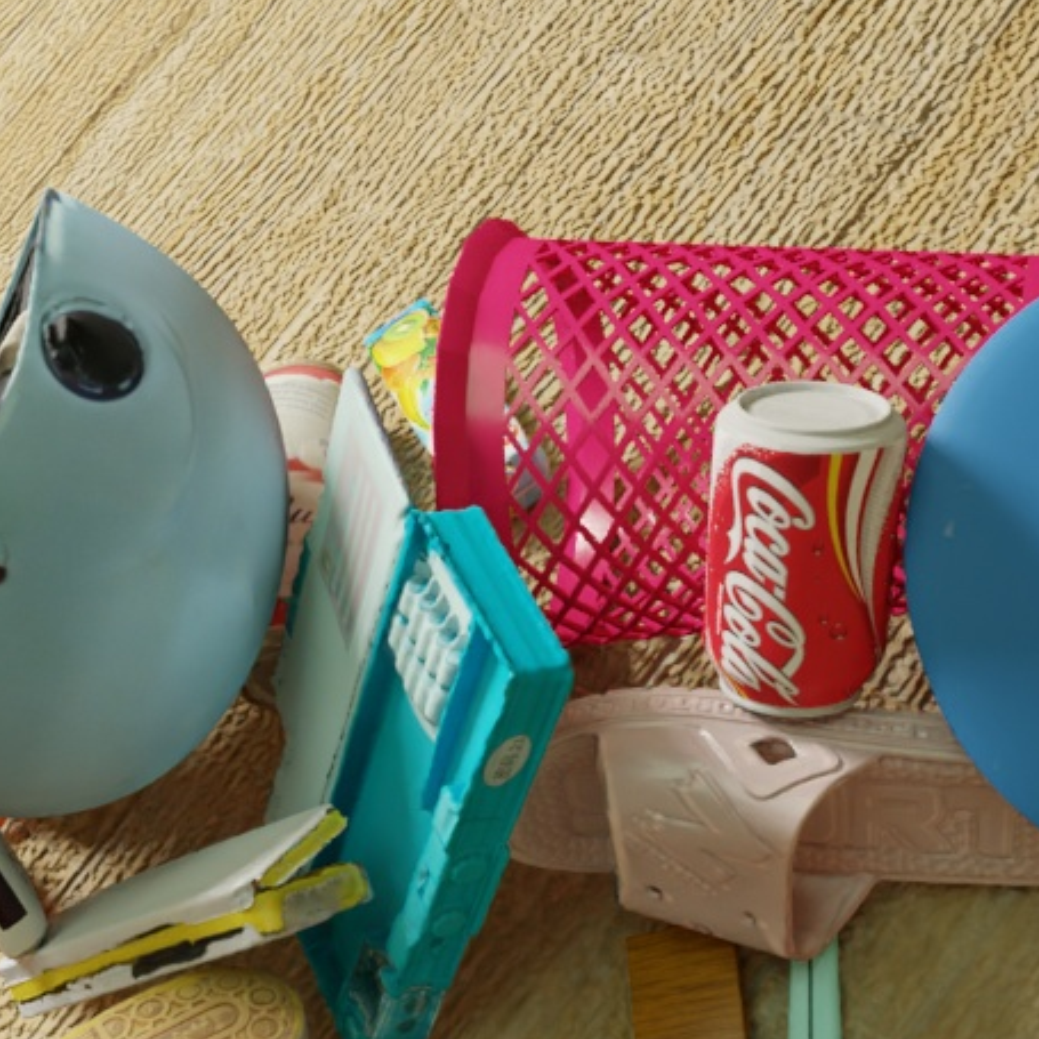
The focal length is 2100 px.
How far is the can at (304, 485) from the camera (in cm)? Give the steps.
Endpoints: (293, 362), (273, 705)
True span ≈ 15.9 cm
Span in the image = √((293 − 273)² + (705 − 362)²) = 344 px
Distance = focal length × true span / span in the image = 2100 × 15.9 / 344 = 97.1 cm
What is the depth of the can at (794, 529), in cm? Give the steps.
Endpoints: (815, 380), (785, 718)
True span ≈ 11.7 cm
Span in the image = √((815 − 785)² + (718 − 380)²) = 339 px
Distance = focal length × true span / span in the image = 2100 × 11.7 / 339 = 72.5 cm
